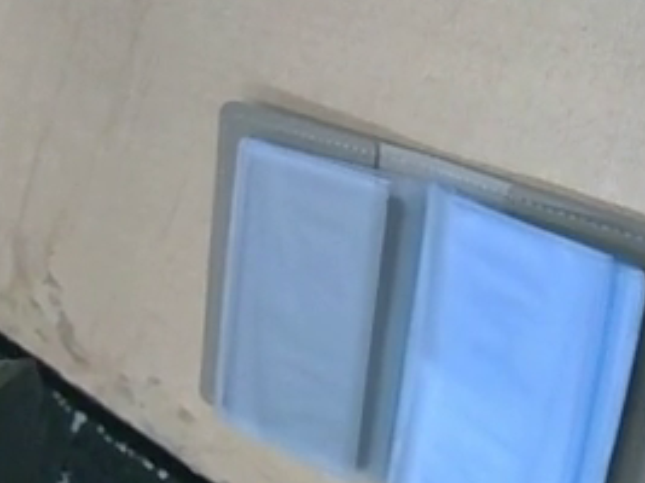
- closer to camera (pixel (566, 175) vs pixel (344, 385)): pixel (566, 175)
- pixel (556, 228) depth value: 263 mm
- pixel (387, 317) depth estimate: 297 mm
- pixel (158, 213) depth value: 375 mm
